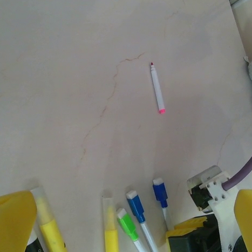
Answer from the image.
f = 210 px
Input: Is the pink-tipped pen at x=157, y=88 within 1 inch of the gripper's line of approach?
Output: nope
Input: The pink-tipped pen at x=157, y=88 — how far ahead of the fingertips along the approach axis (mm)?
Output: 267 millimetres
